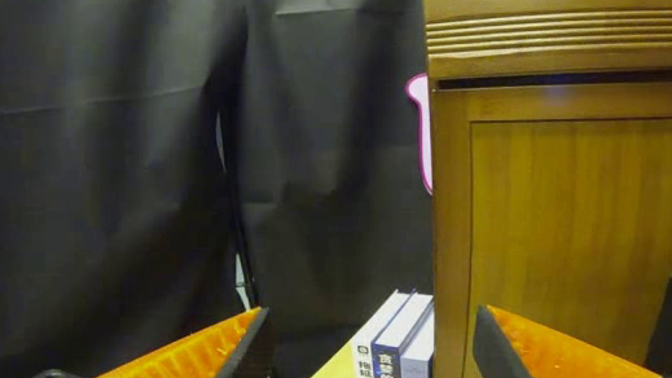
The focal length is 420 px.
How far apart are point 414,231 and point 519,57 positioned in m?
0.493

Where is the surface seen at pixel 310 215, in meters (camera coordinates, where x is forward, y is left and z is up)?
(0.728, 0.046, -0.054)

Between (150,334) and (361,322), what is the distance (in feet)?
1.367

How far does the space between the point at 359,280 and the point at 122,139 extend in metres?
0.513

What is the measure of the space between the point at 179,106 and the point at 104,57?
141mm

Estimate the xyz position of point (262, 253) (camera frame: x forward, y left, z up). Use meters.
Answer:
(0.734, 0.133, -0.134)

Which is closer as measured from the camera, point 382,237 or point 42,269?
point 42,269

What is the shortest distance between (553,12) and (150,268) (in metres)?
0.616

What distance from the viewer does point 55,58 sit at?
0.437 m

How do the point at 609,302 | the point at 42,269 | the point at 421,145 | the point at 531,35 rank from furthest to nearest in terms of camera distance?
1. the point at 421,145
2. the point at 42,269
3. the point at 609,302
4. the point at 531,35

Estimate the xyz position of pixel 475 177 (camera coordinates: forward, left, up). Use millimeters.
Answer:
(336, -118, 8)

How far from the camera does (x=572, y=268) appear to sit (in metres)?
0.323

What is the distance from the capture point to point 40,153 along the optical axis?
433mm

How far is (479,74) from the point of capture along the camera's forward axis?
0.303 m

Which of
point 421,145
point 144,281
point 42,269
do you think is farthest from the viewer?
point 421,145

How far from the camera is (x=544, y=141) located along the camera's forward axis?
0.300 meters

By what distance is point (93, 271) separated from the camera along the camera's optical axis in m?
0.491

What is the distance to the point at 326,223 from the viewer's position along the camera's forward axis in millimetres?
739

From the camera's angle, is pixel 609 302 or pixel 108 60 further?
pixel 108 60

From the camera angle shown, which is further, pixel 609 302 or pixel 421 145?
pixel 421 145

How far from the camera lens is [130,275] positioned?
0.539 m

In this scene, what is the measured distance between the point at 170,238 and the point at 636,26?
2.104 feet

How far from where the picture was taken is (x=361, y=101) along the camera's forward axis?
68.1 cm
